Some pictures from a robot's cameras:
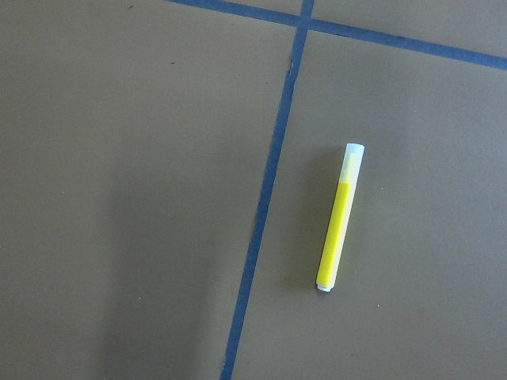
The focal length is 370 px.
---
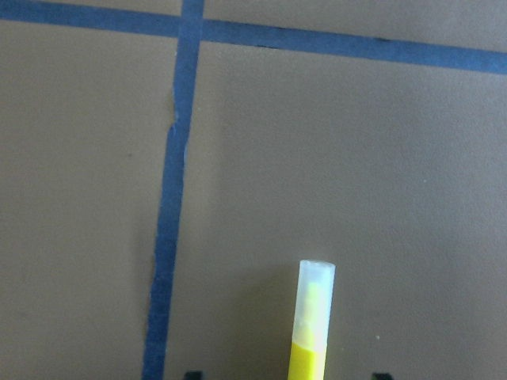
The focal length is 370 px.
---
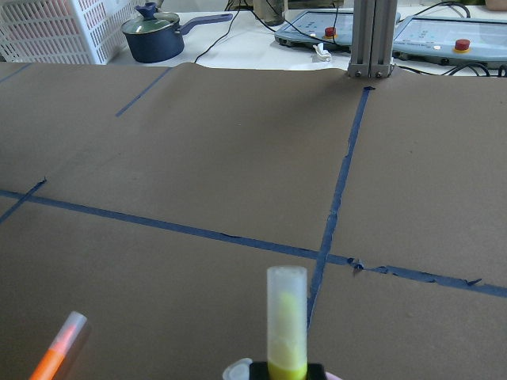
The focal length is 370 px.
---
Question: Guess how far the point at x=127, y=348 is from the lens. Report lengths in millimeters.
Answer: 314 mm

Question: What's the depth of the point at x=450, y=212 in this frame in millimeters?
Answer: 381 mm

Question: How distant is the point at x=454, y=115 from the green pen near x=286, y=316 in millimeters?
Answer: 483 mm

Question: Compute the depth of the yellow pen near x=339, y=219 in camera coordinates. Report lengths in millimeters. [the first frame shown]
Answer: 323 mm

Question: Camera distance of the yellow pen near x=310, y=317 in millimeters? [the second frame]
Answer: 158 mm

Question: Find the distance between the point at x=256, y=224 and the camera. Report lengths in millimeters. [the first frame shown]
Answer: 336 mm

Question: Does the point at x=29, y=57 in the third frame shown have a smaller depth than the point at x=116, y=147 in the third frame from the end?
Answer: No

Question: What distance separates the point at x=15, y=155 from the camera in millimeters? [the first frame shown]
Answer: 342 mm

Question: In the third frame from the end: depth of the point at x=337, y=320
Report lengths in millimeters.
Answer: 334 mm

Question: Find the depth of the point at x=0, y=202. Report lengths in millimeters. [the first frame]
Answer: 343 mm

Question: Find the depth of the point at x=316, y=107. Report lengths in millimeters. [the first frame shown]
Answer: 334 mm

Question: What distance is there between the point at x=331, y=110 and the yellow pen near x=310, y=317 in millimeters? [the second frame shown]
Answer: 93 mm

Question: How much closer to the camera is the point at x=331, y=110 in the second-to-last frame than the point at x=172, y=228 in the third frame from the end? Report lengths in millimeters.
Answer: 168 mm

